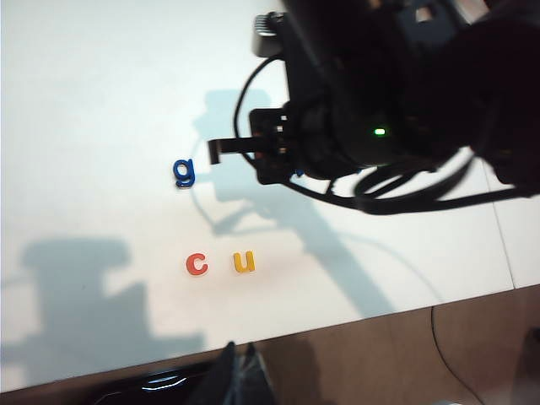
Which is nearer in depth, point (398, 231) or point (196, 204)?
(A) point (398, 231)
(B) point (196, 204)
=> B
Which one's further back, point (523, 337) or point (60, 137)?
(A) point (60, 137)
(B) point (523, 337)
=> B
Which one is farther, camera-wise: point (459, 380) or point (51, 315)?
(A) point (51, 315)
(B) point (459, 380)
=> B
